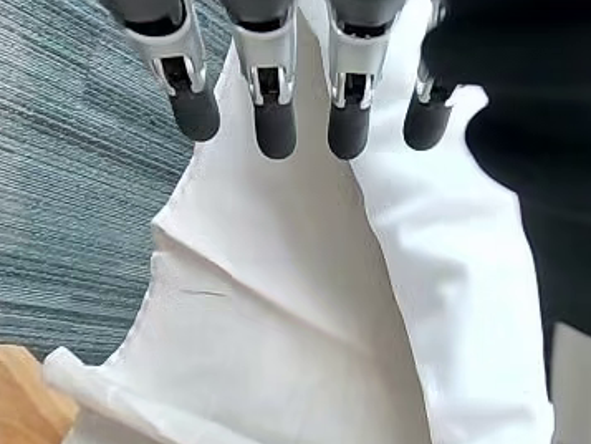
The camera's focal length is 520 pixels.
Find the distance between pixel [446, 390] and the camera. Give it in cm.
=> 24.5
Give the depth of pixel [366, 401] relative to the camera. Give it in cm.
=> 30.1
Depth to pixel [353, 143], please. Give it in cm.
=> 18.0
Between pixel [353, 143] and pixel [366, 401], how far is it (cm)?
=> 18.3
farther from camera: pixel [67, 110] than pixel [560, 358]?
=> yes
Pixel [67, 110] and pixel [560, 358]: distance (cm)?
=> 81.2
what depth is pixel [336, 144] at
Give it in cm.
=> 18.3
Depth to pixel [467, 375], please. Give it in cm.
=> 24.5
